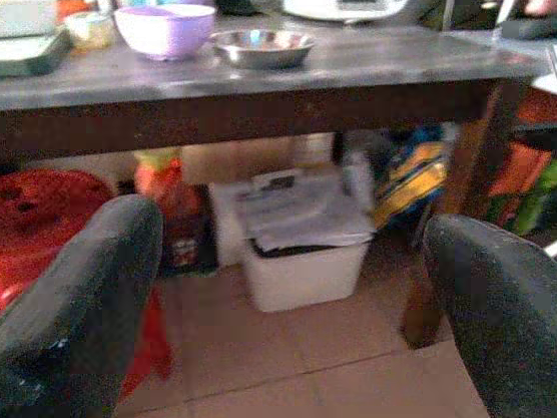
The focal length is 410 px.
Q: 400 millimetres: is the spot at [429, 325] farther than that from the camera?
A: Yep.
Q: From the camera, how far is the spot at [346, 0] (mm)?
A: 861 millimetres.
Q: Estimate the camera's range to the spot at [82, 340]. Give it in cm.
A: 6.0 centimetres.
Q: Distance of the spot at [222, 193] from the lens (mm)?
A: 1063 millimetres.
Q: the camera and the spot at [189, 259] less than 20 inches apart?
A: Nope.
